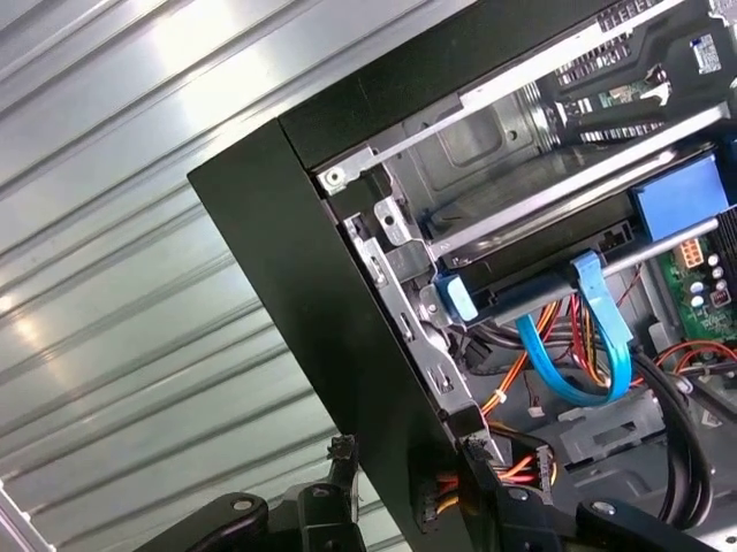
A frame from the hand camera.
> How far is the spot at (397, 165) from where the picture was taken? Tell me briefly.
I'd estimate 307 millimetres.
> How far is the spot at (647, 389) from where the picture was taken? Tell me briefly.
I'd estimate 279 millimetres.
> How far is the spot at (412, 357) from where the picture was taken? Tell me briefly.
I'd estimate 165 millimetres.
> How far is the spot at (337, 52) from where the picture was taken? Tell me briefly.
I'd estimate 294 millimetres.
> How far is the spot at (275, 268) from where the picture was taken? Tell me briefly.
I'd estimate 153 millimetres.
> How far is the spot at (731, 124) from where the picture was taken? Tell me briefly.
I'd estimate 151 millimetres.
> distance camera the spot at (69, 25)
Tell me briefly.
Its depth is about 298 millimetres.
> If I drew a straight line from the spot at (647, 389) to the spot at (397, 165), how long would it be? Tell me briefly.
I get 213 millimetres.
